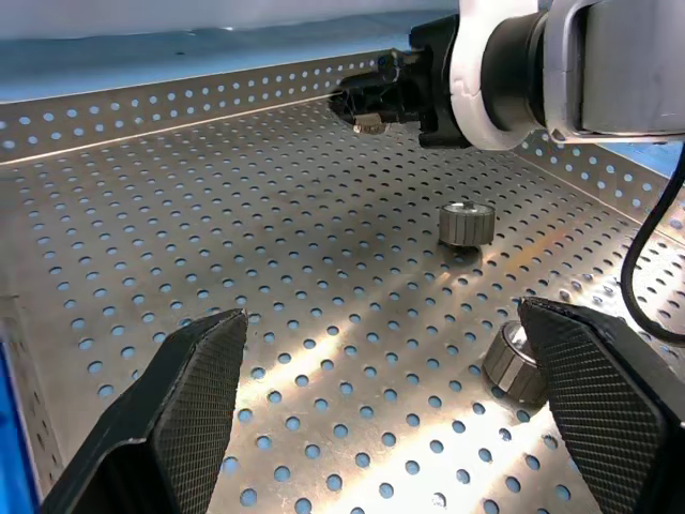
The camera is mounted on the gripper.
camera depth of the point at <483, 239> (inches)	12.2
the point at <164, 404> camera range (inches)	2.5
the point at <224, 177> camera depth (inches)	14.0
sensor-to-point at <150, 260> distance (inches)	11.0
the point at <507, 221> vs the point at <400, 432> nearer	point at <400, 432>
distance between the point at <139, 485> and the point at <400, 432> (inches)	6.8
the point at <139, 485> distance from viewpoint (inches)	2.4
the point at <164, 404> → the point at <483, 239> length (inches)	11.0
